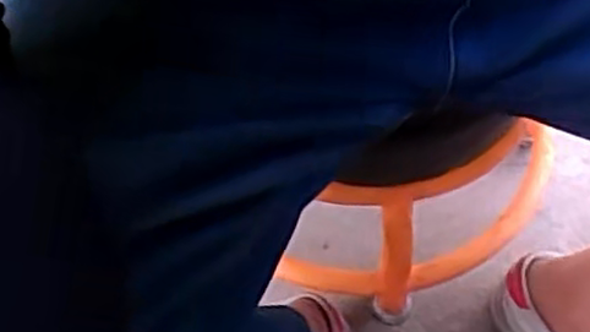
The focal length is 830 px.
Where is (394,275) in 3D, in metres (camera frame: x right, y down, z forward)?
(0.074, 0.081, 0.618)

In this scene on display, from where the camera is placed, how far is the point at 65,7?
0.404m

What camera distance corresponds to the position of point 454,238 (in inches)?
29.02

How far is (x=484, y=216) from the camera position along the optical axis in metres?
0.736

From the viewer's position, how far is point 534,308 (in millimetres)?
656

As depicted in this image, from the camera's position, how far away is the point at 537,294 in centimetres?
65.5

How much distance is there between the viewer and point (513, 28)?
43.7cm

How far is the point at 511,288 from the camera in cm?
67.4

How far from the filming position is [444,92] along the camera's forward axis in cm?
44.1

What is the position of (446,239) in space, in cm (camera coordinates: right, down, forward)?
(13.4, 6.5, 73.6)

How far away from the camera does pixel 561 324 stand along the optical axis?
639mm

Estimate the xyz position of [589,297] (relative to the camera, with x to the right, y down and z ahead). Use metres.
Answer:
(0.220, 0.097, 0.618)

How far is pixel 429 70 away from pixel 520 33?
0.052m

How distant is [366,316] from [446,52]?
333 mm
